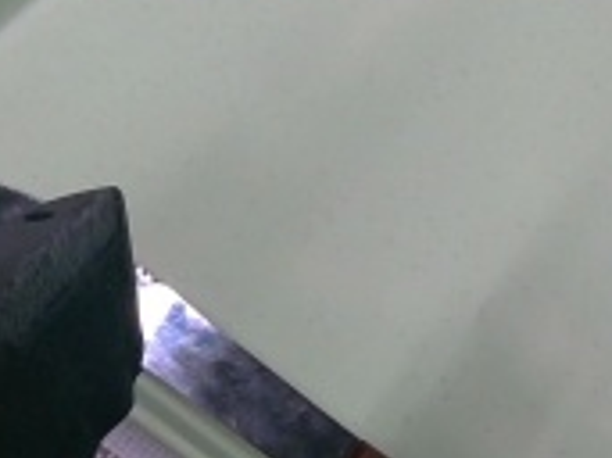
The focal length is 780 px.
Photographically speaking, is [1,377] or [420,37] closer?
[1,377]

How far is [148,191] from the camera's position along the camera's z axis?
175mm

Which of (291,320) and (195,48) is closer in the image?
(291,320)

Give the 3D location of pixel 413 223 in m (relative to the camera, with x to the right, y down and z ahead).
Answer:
(0.024, -0.001, 0.171)

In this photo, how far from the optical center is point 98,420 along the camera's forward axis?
0.090m

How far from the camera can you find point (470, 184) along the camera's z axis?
17.5cm

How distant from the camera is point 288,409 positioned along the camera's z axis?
155 millimetres

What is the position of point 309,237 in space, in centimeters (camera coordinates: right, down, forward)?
(0.1, 0.2, 17.0)

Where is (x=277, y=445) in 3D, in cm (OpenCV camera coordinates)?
(-0.5, 4.2, 15.2)

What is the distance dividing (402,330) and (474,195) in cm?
3.6

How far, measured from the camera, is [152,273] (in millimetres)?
168

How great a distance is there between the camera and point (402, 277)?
16.6cm

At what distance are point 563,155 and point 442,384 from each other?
63 mm

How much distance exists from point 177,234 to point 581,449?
3.77 inches

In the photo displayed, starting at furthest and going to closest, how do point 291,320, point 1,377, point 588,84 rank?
point 588,84 → point 291,320 → point 1,377

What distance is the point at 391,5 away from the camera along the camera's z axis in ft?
0.638

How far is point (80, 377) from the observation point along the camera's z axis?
0.087m

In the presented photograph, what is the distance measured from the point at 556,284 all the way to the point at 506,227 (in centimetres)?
1.7

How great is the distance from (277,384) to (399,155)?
59mm

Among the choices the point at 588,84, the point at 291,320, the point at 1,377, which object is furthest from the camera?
the point at 588,84

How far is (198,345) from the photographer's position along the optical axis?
0.161m

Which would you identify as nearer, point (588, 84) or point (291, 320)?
point (291, 320)

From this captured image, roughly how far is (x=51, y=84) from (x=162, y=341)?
67mm
